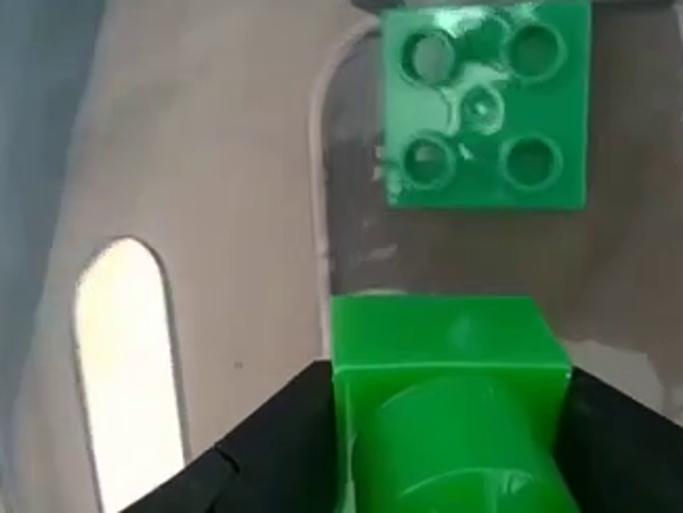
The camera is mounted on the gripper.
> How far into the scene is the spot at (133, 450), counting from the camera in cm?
roughly 17.3 cm
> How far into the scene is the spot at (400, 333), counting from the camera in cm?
roughly 9.1 cm
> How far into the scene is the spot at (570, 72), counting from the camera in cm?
roughly 10.0 cm
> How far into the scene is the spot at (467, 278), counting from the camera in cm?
roughly 13.4 cm
